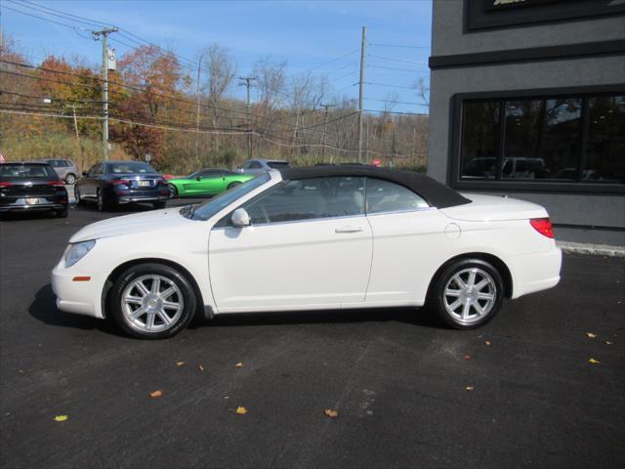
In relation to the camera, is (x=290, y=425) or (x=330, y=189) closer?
(x=290, y=425)

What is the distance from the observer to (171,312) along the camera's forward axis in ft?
14.5

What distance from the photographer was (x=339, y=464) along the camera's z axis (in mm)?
2643

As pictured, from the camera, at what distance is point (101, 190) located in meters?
14.9

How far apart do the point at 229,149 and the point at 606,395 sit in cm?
5110

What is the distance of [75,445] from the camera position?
9.34ft

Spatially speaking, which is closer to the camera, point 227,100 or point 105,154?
point 105,154

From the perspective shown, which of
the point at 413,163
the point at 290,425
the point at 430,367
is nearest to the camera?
the point at 290,425

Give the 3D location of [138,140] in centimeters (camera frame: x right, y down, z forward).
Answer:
(-1789, -967, 5119)

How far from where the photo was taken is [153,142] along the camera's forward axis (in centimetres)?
5134

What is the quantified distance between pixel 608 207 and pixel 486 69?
3.17m

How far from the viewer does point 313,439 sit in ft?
9.45

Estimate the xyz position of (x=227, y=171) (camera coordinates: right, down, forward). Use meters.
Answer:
(-3.61, -2.66, 21.09)

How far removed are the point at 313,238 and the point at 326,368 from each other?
3.71 ft

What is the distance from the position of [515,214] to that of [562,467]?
8.50ft

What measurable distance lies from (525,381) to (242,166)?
23.2 m

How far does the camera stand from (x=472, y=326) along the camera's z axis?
462 centimetres

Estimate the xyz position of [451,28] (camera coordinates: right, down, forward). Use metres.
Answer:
(2.56, -3.78, 9.16)

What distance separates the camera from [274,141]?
62.3 m

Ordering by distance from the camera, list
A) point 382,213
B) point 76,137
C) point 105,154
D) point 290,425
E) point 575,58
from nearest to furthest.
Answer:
1. point 290,425
2. point 382,213
3. point 575,58
4. point 105,154
5. point 76,137

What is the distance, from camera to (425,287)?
4555mm

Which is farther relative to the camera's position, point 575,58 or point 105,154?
point 105,154

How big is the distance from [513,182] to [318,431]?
7318 mm
